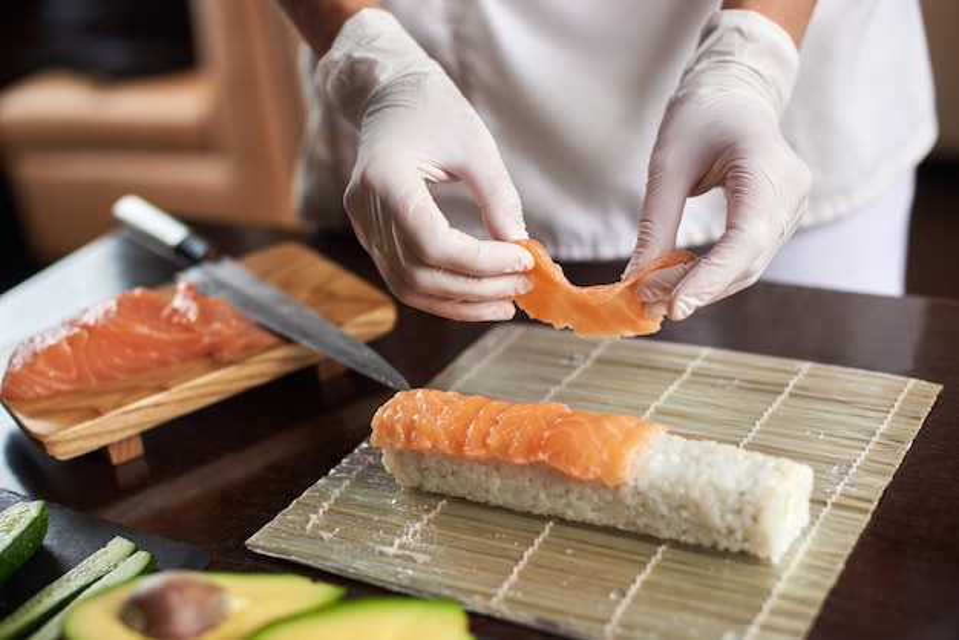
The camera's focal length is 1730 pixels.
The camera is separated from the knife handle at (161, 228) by 40.1 inches.
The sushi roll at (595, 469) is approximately 1.8 inches in width.
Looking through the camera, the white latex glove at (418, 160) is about 32.3 inches away.
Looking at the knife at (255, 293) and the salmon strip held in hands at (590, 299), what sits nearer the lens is the salmon strip held in hands.
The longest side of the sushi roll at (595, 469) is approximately 7.3 inches.
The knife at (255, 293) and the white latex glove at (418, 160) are 6.4 inches apart.
